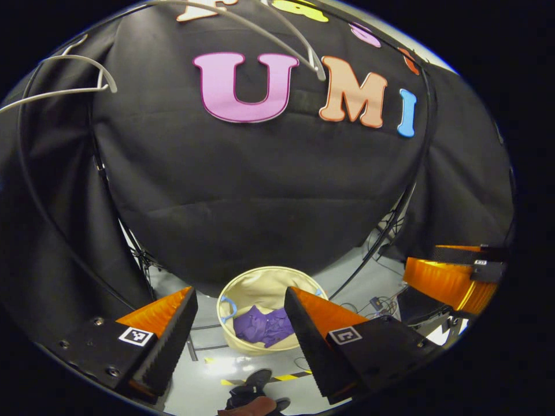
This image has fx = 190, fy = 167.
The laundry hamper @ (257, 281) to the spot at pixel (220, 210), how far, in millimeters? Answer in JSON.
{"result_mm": 307}
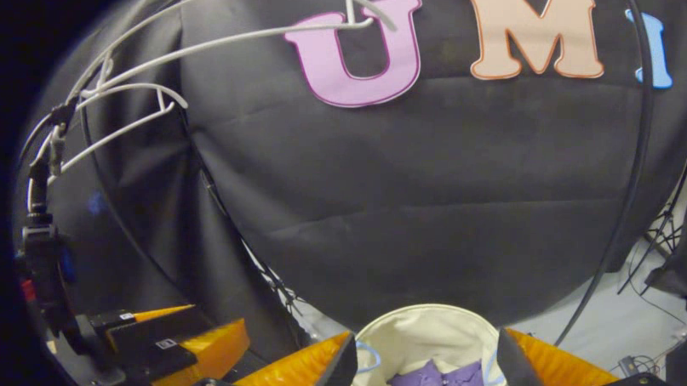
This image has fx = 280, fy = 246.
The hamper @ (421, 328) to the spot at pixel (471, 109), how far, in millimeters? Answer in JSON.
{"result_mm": 636}
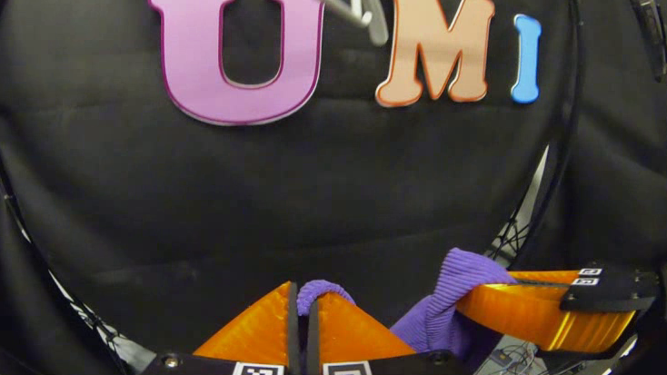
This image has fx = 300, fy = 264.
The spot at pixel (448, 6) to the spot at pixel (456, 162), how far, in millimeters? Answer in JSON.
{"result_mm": 371}
